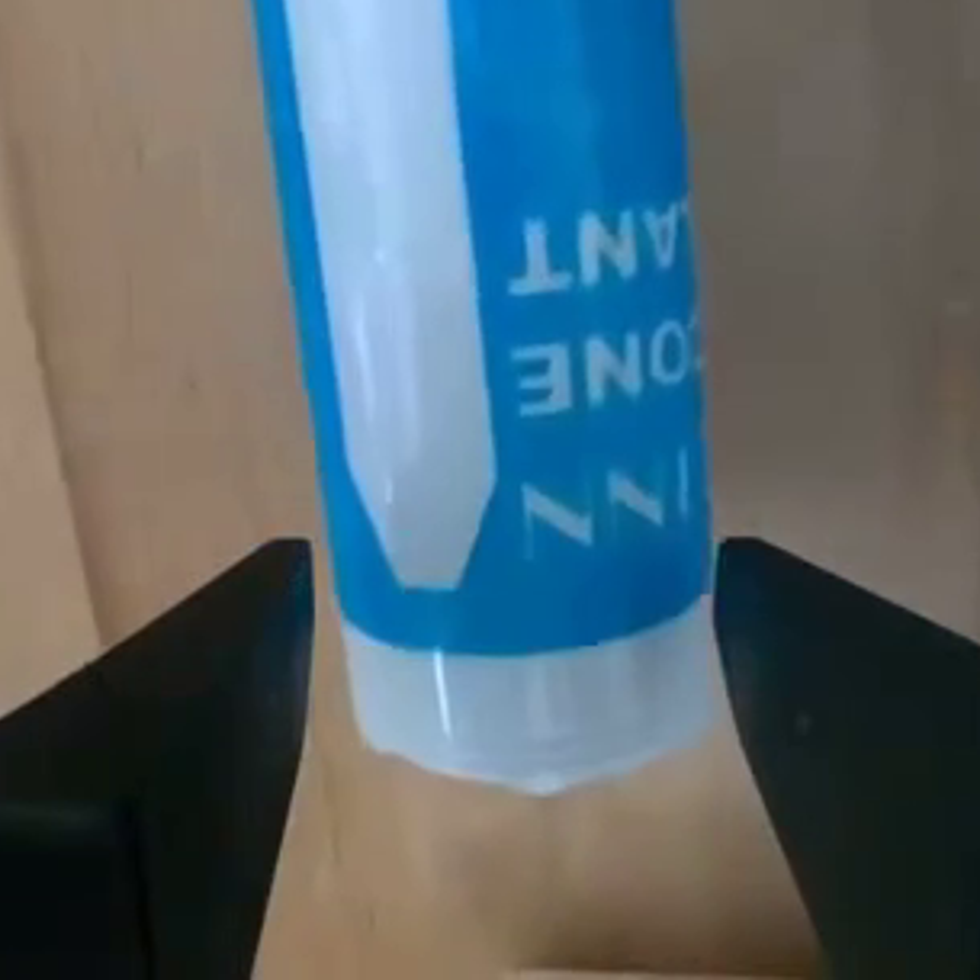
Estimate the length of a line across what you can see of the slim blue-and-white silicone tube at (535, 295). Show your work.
Real span ≈ 3.8 cm
Edges: (299, 314), (693, 283)
Span in pixels = sqrt((693 - 299)^2 + (314 - 283)^2) = 395 px
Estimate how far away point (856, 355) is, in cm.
14.7
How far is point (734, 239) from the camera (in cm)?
14.5
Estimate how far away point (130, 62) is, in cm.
15.0
